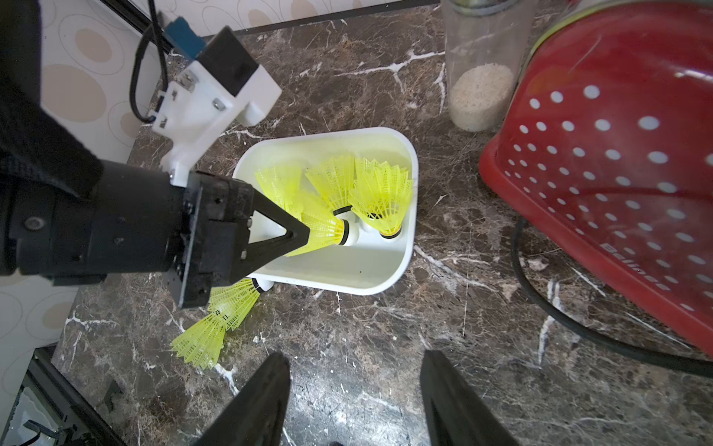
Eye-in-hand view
| the red toaster located at column 617, row 174 vertical misalignment, end effector frame | up: 5.0 centimeters |
| the red toaster located at column 617, row 174 L/R of the fingertips | right |
| fingertip approach offset of the red toaster located at column 617, row 174 | 6.5 centimeters |
